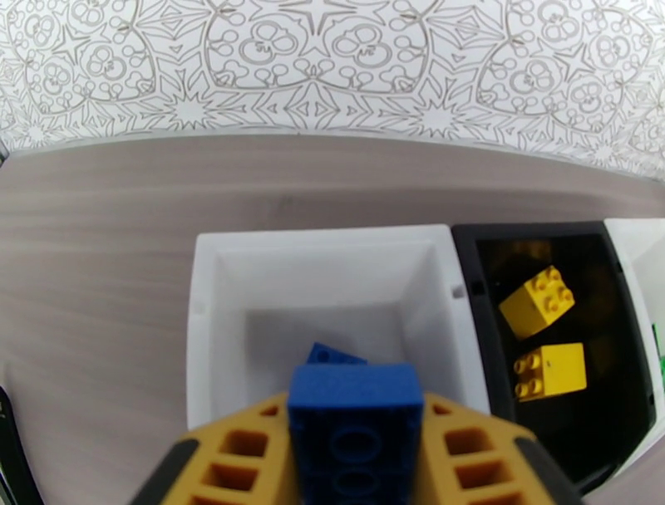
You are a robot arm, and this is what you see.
* **measured depth of the blue brick at (x=356, y=407) (m):** 0.067
* **farther one between point (x=208, y=18) and point (x=362, y=369):** point (x=208, y=18)
* **depth order point (x=137, y=149) vs point (x=129, y=381) - farther:** point (x=137, y=149)
